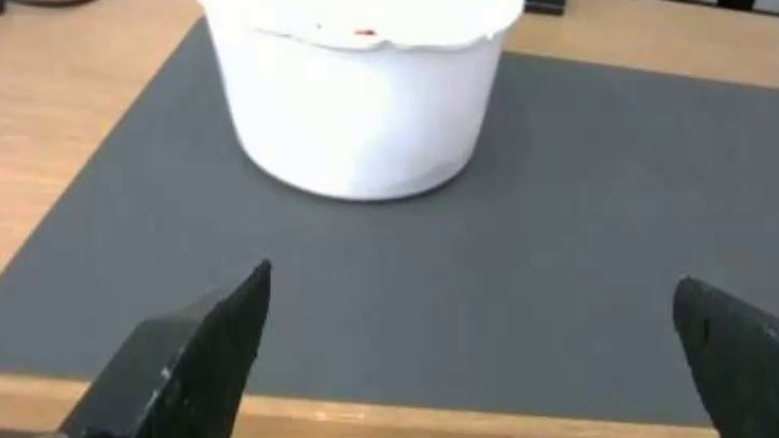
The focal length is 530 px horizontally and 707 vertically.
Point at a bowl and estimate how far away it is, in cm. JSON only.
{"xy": [354, 66], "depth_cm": 29.1}
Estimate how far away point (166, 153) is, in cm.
36.5
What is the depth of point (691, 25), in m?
0.711
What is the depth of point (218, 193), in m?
0.342
